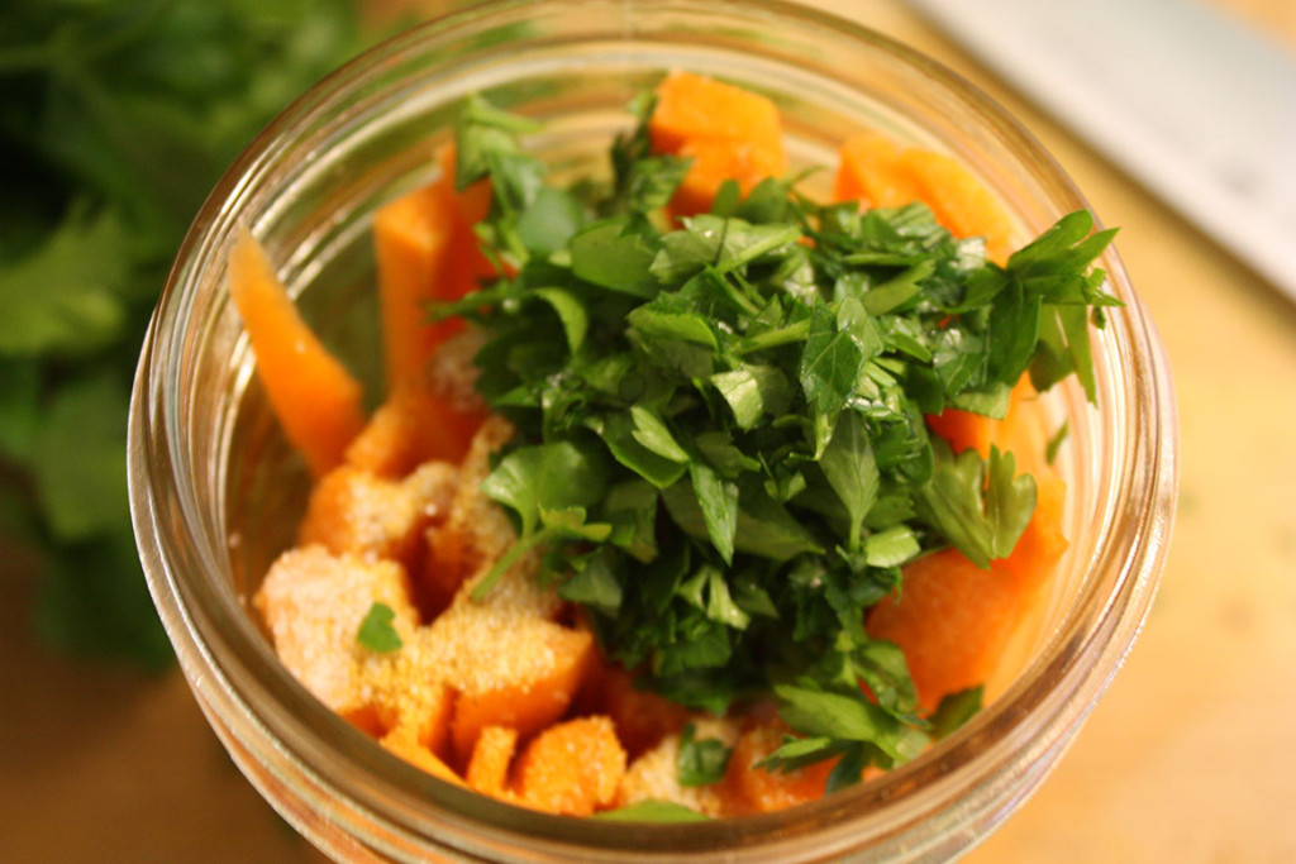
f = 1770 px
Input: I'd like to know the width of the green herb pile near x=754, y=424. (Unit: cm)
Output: Approx. 4.6 cm.
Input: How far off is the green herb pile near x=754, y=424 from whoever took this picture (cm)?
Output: Approx. 12.5 cm.
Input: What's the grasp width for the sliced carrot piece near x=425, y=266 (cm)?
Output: Approx. 0.9 cm.
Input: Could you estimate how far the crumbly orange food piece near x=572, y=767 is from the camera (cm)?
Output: Approx. 13.1 cm.
